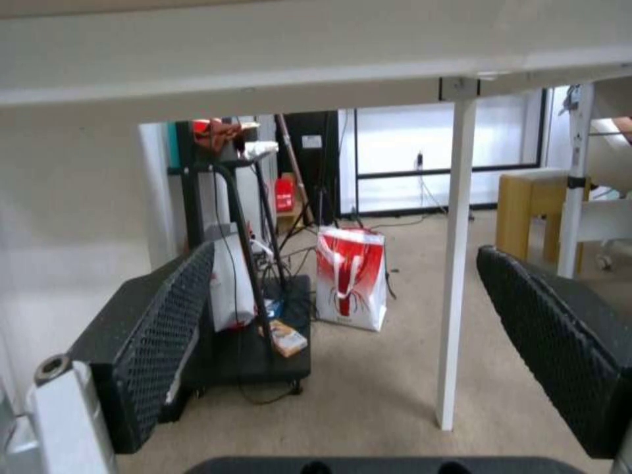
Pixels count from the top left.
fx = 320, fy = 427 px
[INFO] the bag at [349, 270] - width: 29.0 centimeters.
